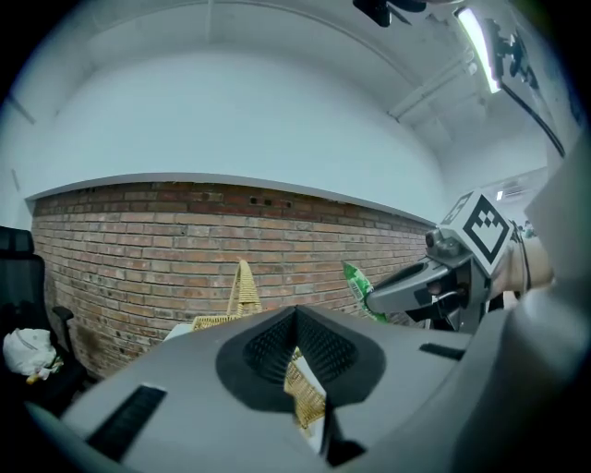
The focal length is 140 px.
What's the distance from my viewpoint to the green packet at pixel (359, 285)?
Approx. 0.171 meters.
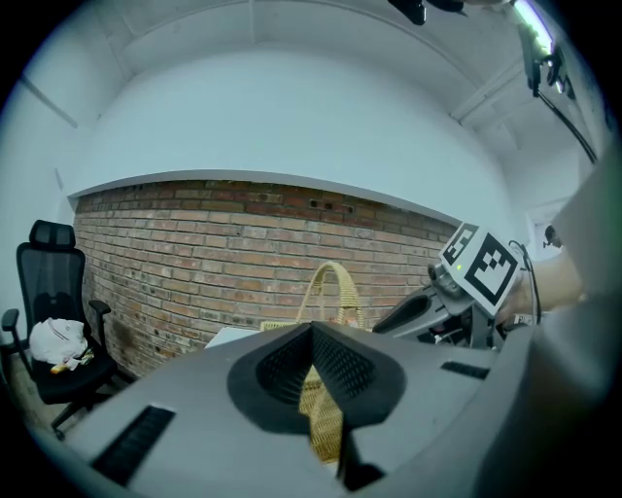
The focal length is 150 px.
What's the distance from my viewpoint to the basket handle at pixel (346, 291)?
Approx. 0.162 meters.
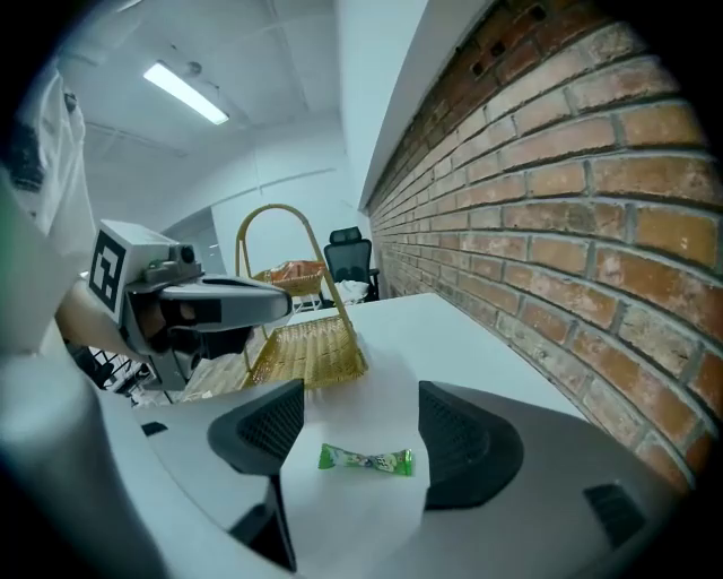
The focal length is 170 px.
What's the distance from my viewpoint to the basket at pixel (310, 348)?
Approx. 0.401 meters.
